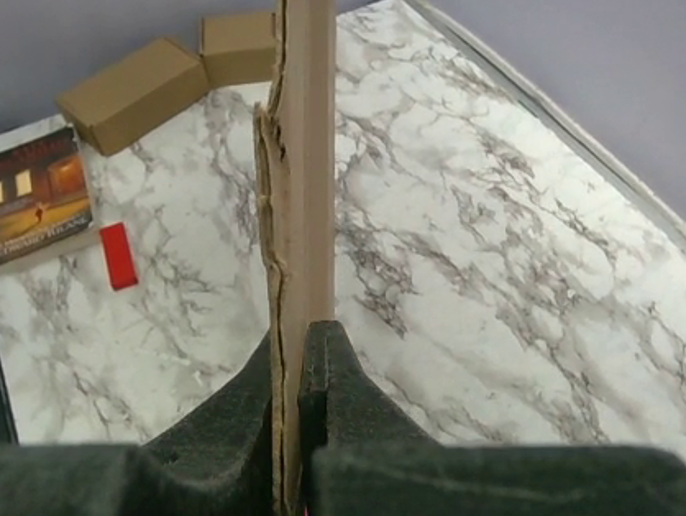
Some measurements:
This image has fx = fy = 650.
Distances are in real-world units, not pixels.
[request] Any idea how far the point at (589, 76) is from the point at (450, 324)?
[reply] Around 37.3 centimetres.
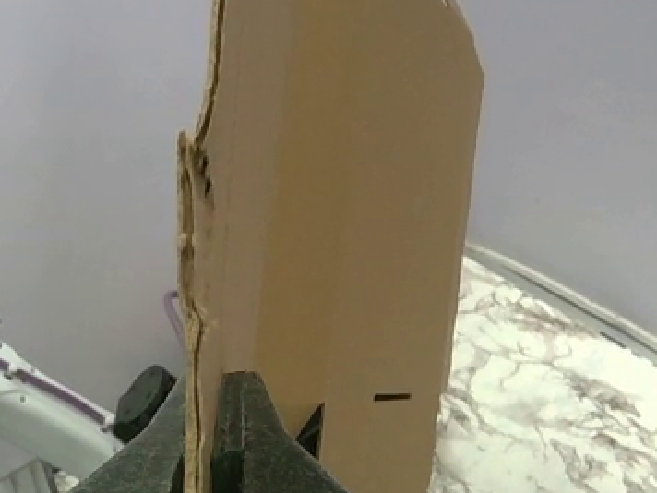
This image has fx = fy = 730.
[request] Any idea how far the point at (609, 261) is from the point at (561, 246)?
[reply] Around 8.3 centimetres.
